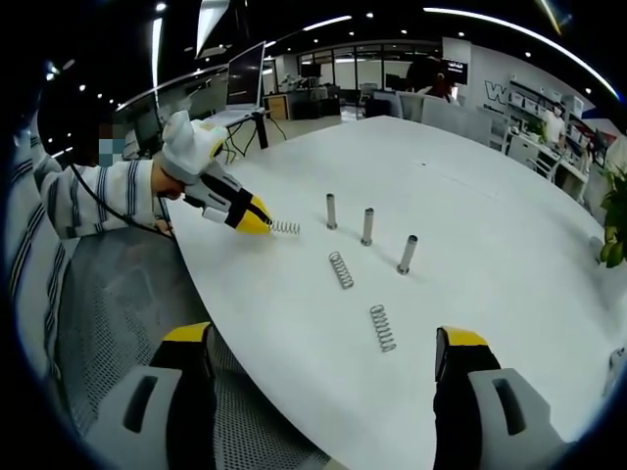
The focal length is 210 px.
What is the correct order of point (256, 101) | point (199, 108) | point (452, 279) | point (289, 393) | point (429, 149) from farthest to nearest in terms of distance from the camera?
point (199, 108)
point (429, 149)
point (256, 101)
point (452, 279)
point (289, 393)

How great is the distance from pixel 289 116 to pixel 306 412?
5225mm

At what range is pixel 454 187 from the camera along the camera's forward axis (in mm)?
413

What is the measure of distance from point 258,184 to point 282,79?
5.699 meters

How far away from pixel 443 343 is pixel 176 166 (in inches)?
11.30

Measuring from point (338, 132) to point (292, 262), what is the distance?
668mm

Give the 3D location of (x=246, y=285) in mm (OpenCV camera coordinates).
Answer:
(-102, 63, 261)

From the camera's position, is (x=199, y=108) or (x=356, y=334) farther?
(x=199, y=108)

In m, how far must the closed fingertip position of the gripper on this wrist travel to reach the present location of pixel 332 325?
0.096

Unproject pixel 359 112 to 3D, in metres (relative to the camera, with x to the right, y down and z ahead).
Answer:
(0.871, -2.980, 4.168)

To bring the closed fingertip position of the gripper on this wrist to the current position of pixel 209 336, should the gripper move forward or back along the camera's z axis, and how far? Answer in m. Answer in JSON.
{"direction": "back", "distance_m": 0.039}

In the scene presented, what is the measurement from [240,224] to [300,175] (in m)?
0.263

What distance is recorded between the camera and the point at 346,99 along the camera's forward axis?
4.409 meters

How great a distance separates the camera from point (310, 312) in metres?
0.228

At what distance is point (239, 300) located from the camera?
0.800ft

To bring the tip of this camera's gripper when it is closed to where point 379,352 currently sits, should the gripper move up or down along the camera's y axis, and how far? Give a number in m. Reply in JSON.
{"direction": "down", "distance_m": 0.057}

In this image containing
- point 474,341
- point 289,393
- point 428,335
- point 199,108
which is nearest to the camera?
point 474,341

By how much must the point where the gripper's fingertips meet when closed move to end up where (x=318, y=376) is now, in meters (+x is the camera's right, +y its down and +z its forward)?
(-0.007, 0.075, 0.048)

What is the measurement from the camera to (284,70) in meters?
4.279

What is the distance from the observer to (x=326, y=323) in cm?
21.7

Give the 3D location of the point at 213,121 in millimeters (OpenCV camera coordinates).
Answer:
(-392, -421, 584)

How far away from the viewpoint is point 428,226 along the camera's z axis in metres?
0.320

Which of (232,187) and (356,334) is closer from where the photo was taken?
(356,334)

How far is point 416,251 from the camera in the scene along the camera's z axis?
11.14 inches

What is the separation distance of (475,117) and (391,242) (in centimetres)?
121.0

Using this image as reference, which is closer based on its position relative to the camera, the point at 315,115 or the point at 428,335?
the point at 428,335

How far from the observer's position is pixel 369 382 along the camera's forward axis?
16.4 cm
